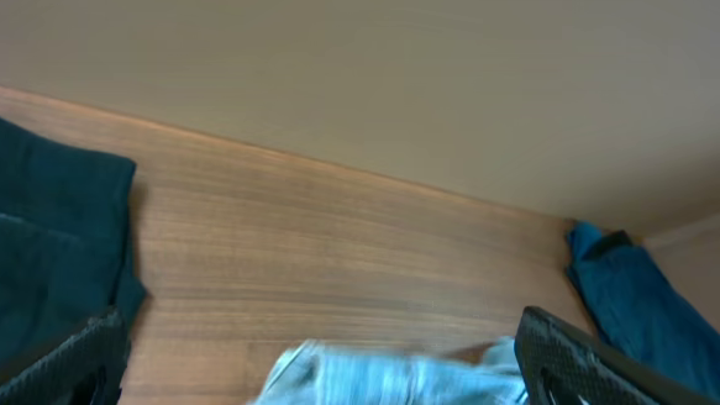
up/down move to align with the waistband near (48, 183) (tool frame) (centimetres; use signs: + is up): -10
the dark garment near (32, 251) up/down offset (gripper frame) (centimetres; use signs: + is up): -14
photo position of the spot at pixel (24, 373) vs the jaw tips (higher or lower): lower
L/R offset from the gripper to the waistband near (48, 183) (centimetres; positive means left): +28
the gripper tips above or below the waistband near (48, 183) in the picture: below
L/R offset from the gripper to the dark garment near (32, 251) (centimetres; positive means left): +26
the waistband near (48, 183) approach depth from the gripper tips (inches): 11
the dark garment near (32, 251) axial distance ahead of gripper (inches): 9
